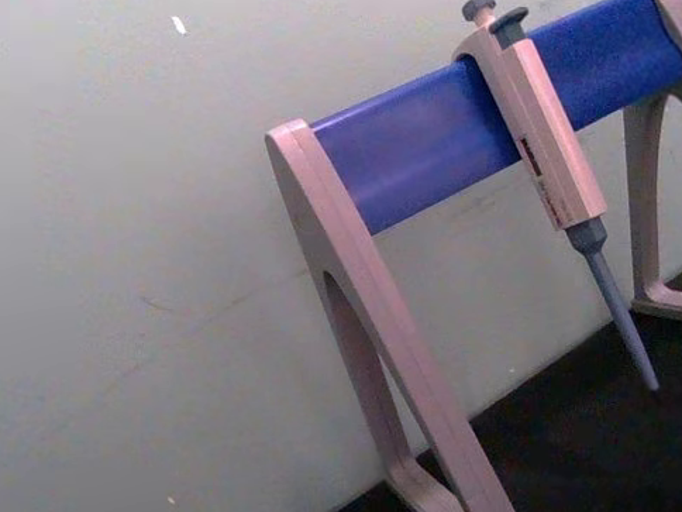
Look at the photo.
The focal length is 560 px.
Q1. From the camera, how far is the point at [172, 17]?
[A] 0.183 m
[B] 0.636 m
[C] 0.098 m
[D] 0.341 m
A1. D

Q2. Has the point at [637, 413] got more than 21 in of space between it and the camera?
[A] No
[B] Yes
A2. A

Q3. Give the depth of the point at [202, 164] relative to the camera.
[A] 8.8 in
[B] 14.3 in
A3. B

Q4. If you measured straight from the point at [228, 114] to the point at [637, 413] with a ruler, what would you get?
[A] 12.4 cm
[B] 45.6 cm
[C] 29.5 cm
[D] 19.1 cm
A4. C

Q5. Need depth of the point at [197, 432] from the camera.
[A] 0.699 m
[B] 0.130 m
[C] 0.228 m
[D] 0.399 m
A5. D

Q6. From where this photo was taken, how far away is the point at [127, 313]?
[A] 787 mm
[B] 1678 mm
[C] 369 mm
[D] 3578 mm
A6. C

